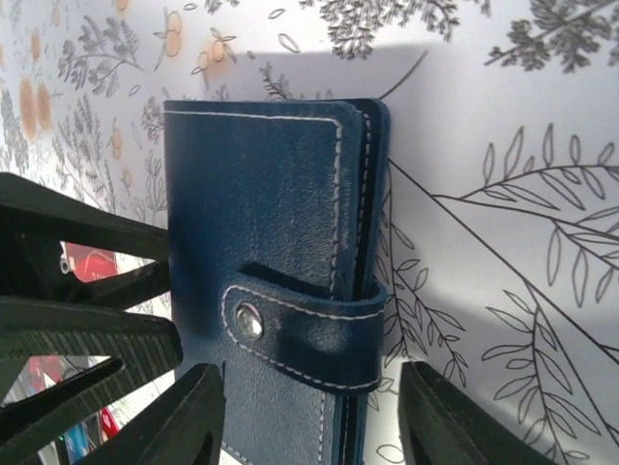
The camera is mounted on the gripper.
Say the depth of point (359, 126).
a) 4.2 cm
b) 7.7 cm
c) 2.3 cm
b
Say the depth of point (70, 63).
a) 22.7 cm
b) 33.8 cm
a
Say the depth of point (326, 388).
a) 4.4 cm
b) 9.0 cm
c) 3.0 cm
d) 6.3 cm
b
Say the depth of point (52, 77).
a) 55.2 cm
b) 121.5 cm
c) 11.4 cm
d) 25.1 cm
d
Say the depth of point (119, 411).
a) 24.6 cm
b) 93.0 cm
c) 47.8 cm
a
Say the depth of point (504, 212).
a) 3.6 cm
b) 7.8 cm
b
